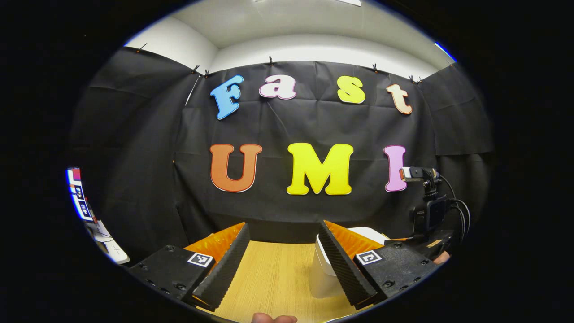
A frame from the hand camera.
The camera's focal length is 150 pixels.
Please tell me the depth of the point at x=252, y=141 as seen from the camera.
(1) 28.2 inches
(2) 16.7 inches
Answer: (1) 28.2 inches
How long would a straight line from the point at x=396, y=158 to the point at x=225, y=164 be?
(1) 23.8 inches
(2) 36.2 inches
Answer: (2) 36.2 inches
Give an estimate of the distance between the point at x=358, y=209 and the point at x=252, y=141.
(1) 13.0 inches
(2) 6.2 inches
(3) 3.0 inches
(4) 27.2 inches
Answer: (4) 27.2 inches
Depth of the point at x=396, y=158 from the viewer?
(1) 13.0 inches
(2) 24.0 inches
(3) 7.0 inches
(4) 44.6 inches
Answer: (2) 24.0 inches
